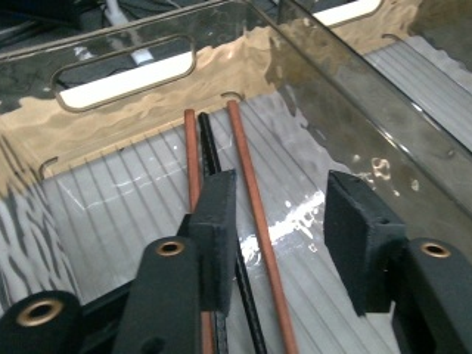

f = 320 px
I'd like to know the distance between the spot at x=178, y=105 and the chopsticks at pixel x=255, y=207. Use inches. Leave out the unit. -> 3.6
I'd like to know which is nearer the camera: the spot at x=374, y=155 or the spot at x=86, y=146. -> spot at x=374, y=155
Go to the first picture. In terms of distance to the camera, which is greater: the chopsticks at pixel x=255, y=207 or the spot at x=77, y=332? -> chopsticks at pixel x=255, y=207
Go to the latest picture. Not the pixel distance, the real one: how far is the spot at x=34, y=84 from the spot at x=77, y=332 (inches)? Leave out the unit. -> 6.2
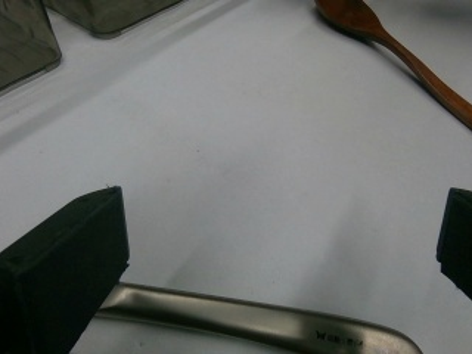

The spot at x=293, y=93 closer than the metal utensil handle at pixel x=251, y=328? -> nope
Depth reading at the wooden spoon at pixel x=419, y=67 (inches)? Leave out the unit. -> 8.1
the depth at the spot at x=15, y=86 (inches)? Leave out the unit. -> 6.6
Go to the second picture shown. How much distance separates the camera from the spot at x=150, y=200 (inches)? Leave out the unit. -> 5.5
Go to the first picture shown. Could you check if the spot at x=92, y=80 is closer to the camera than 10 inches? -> yep
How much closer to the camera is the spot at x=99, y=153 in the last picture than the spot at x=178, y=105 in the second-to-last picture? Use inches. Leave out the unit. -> 3.1
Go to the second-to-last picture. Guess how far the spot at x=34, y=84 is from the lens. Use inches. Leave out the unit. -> 6.7
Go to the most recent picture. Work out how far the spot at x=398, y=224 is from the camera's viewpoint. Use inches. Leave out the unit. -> 5.7
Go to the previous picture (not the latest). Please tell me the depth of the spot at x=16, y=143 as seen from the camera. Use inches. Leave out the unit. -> 7.3
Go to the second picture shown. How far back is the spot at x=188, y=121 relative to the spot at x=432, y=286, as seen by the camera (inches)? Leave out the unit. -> 1.6
